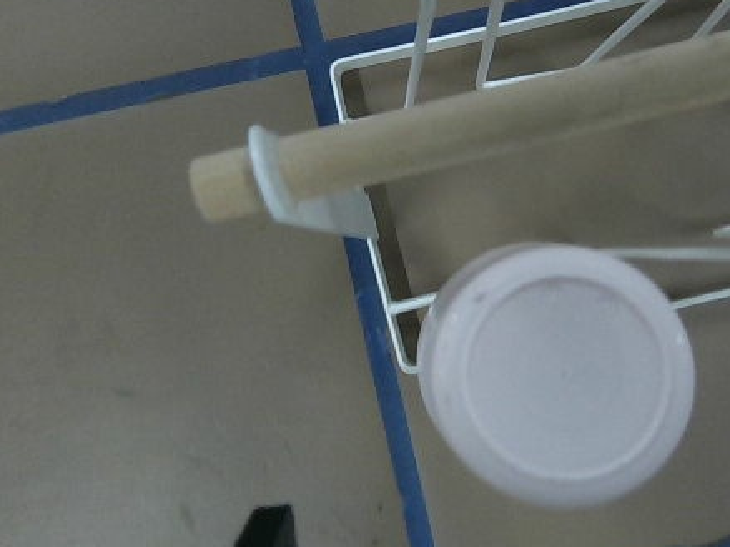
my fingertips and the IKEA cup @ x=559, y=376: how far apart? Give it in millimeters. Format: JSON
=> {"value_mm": 30}
